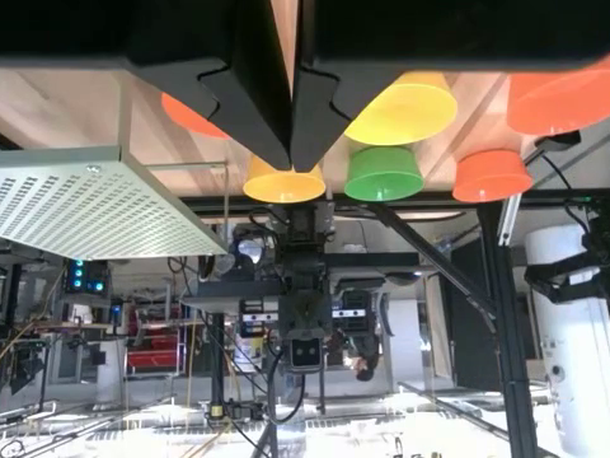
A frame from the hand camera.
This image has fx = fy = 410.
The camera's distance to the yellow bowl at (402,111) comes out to 444 mm.
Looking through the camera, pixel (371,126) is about 455 mm away.
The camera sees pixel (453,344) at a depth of 3300 mm.
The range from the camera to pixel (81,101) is 461 mm.
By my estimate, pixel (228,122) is 78 mm from the camera.
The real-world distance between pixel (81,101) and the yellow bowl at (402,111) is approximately 348 mm.
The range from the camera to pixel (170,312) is 4482 mm.
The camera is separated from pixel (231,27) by 62 mm.
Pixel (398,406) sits 4084 mm from the camera.
